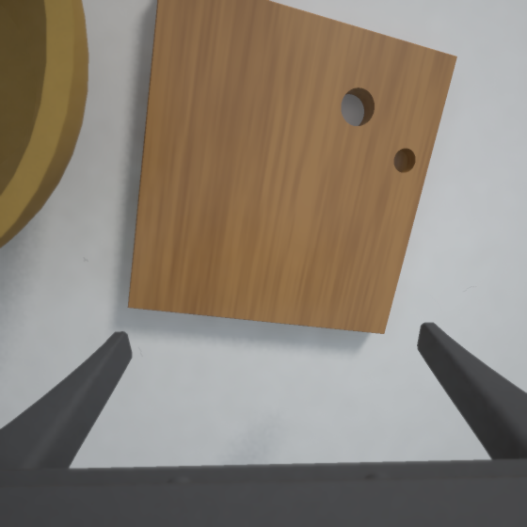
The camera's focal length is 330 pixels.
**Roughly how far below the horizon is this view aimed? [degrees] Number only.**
74

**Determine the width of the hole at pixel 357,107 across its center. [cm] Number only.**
1.4

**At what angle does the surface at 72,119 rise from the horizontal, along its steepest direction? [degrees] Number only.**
84

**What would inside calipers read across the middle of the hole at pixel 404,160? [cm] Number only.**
1.0

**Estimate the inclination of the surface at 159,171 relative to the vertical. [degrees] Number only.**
90

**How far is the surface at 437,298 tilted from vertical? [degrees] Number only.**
90

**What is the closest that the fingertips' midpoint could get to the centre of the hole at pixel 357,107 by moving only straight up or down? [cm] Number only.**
9.0

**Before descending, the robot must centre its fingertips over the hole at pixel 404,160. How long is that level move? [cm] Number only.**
8.7

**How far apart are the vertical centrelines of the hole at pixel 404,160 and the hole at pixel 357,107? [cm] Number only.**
2.9

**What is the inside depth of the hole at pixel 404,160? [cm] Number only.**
0.6

